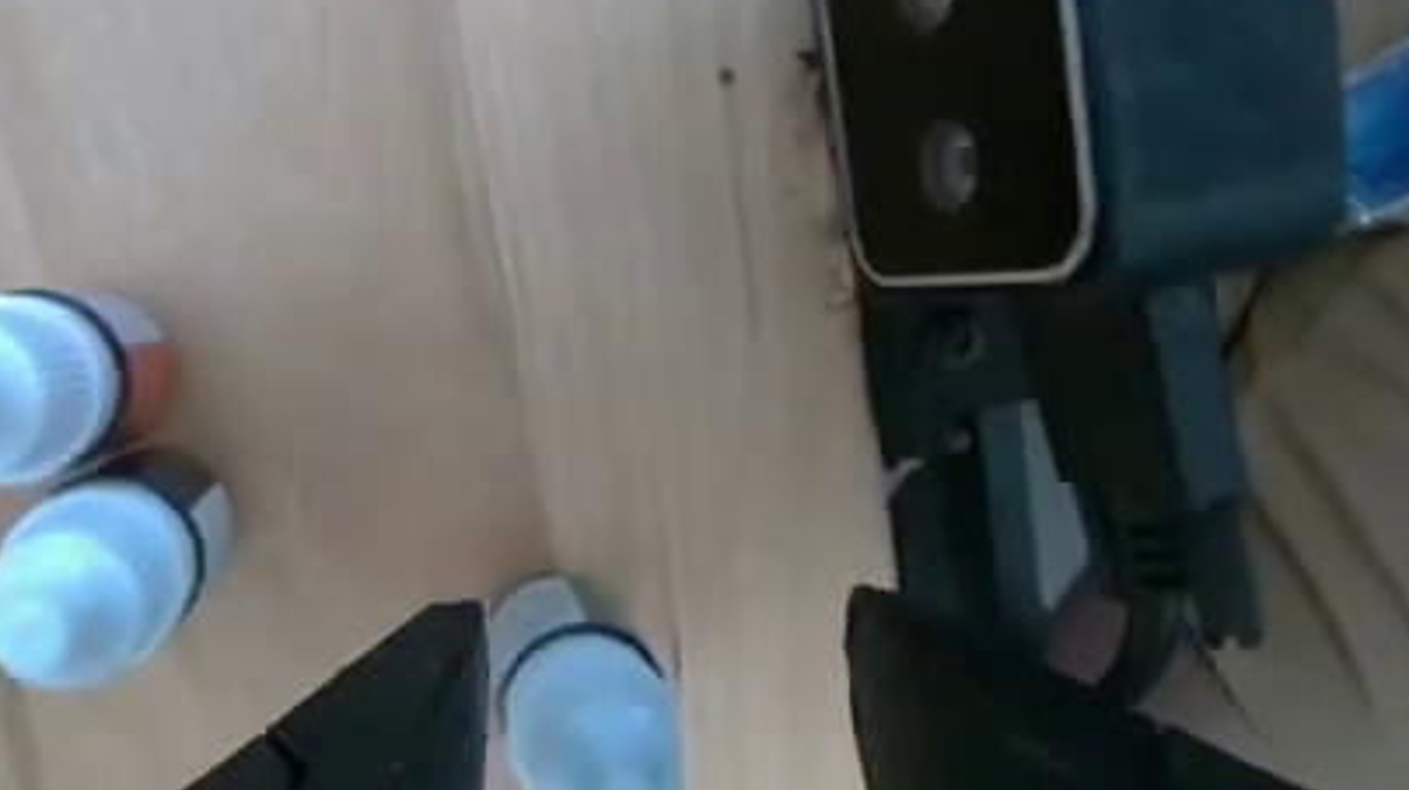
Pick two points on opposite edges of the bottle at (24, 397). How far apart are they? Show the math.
Actual size ≈ 1.8 cm
Edge pixels: (24, 291), (24, 484)
Size in pixels = 484 - 291 = 193 px
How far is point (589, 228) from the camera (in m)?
0.14
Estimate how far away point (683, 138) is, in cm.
14.1
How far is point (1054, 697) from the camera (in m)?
0.08
